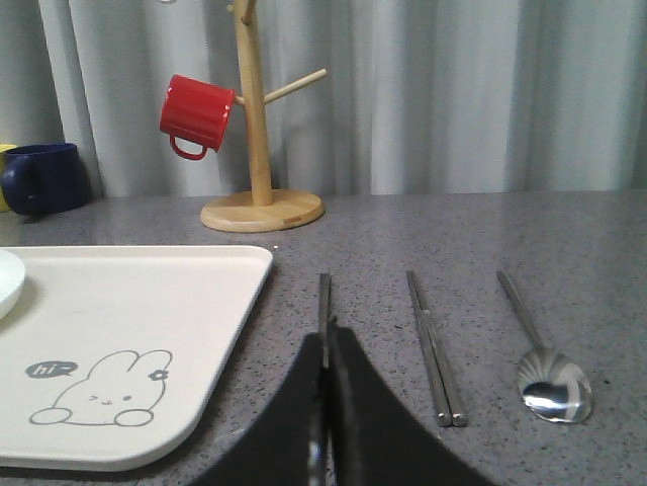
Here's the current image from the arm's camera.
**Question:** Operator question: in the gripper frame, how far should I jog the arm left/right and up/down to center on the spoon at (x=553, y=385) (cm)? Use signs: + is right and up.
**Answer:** +12, -11

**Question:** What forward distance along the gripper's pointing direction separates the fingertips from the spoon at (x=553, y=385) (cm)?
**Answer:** 13

